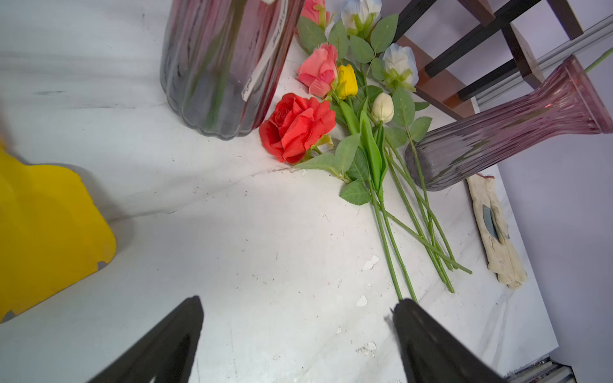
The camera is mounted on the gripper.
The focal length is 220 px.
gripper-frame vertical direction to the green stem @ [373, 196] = down
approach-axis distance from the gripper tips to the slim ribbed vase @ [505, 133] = 23.5 centimeters
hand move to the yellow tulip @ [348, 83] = 6.9 centimeters to the right, 7.5 centimeters up, 28.7 centimeters forward
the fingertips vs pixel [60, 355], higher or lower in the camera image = higher
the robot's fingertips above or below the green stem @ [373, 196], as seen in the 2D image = below
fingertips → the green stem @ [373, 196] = 24.6 centimeters
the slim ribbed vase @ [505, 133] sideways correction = 28.3 centimeters to the right
